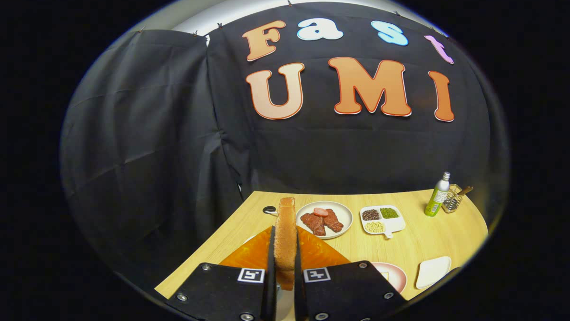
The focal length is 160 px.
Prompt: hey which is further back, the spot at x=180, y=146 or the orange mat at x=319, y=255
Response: The spot at x=180, y=146.

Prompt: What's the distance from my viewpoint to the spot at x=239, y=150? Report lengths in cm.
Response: About 93.3 cm.

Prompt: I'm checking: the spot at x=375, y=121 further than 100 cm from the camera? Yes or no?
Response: No.

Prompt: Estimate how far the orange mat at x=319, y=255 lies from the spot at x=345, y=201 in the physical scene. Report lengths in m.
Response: About 0.595 m.

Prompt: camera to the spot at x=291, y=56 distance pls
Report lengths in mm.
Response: About 599 mm.

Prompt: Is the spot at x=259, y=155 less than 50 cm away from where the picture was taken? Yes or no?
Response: No.

